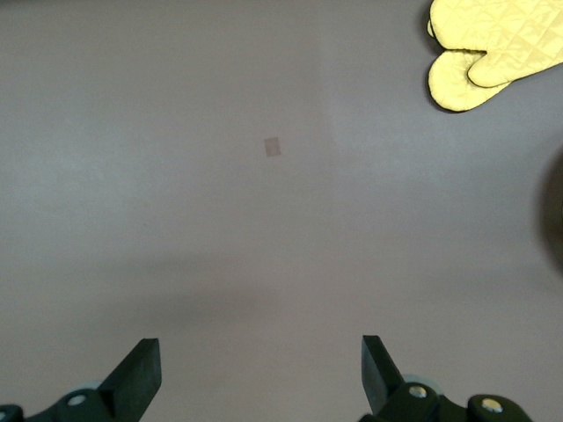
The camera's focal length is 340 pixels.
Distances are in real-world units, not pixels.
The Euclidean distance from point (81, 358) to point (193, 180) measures 372 mm.
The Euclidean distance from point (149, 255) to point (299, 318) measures 276 mm.
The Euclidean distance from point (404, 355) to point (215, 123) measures 504 mm.
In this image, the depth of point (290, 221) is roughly 569 mm.
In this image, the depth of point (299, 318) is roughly 578 mm.
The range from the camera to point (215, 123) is 565 mm.
